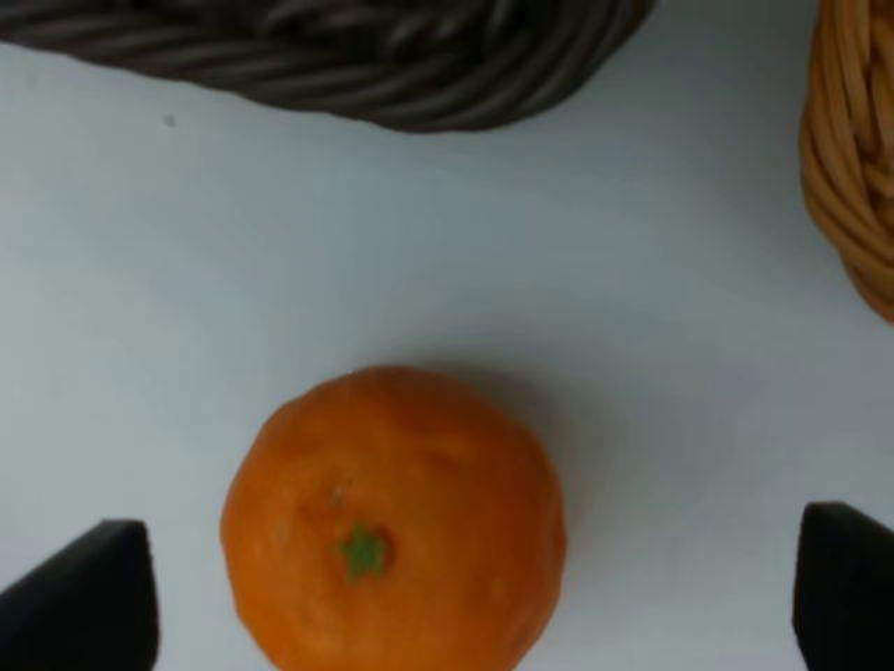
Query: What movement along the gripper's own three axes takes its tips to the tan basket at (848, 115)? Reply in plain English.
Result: The tan basket at (848, 115) is 0.063 m to the right, 0.055 m up and 0.047 m forward.
